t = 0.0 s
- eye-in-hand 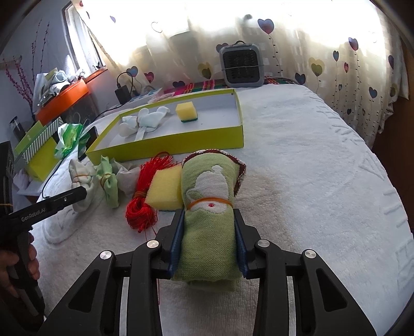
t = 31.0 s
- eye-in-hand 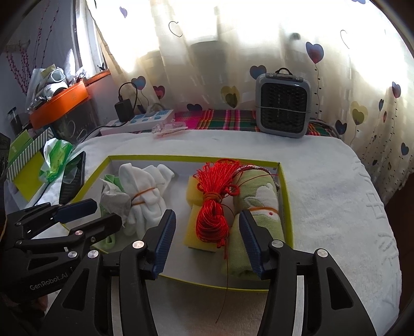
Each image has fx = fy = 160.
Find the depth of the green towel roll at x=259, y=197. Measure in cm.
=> About 13.7 centimetres.
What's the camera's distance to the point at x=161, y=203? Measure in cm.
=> About 16.7 centimetres.
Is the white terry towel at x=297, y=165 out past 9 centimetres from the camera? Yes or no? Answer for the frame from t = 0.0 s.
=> Yes.
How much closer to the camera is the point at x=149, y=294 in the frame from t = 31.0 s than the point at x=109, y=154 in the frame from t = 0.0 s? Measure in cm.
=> 11.1 centimetres.
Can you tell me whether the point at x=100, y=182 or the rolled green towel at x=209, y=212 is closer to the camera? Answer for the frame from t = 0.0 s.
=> The rolled green towel at x=209, y=212.
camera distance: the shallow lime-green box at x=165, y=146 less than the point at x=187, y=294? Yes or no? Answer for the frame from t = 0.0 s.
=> No.
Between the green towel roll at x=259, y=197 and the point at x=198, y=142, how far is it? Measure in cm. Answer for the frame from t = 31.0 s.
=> About 19.8 centimetres.
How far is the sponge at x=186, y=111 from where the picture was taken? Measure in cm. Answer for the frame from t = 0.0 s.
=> About 25.6 centimetres.
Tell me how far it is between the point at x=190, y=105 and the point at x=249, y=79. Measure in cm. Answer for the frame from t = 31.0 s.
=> About 19.5 centimetres.
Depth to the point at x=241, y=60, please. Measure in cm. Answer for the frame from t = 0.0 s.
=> About 34.3 centimetres.
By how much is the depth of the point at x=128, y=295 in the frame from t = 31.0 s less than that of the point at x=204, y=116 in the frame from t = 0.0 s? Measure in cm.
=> 23.5 centimetres.
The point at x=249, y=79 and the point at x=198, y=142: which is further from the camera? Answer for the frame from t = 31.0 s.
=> The point at x=249, y=79.
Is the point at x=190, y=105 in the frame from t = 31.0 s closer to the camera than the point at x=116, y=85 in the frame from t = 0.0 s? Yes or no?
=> Yes.
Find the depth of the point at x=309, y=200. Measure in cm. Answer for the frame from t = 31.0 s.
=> About 17.5 centimetres.
